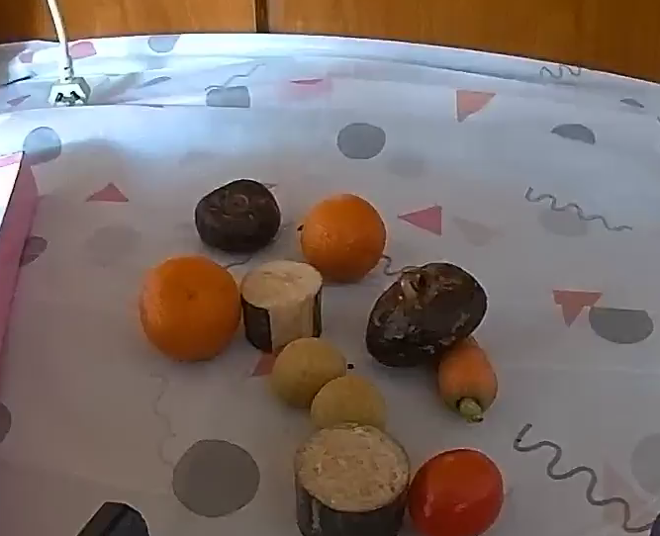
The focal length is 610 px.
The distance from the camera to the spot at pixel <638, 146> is 354 mm.
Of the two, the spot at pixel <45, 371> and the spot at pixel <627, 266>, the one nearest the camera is the spot at pixel <45, 371>.
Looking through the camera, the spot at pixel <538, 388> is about 225 mm away.
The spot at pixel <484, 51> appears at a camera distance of 473 mm.
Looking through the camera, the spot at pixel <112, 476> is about 193 mm away.
